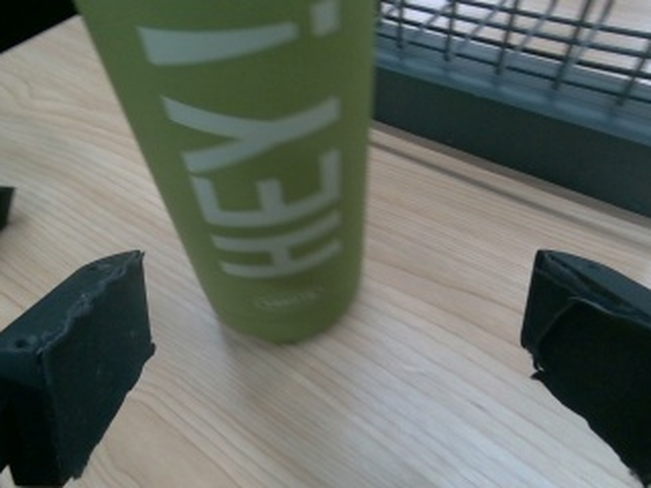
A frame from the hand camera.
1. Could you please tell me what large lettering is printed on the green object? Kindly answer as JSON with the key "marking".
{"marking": "HEY!"}
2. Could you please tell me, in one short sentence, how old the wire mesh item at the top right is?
I can't tell its age from the photo.
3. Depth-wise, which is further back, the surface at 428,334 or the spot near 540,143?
the spot near 540,143
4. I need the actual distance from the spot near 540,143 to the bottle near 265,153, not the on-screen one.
17.1 centimeters
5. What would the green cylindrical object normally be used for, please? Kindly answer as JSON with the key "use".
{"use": "holding drinks"}
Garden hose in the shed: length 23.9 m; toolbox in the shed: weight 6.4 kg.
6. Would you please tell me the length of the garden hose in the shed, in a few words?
23.9 m
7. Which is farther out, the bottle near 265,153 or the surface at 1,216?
the surface at 1,216
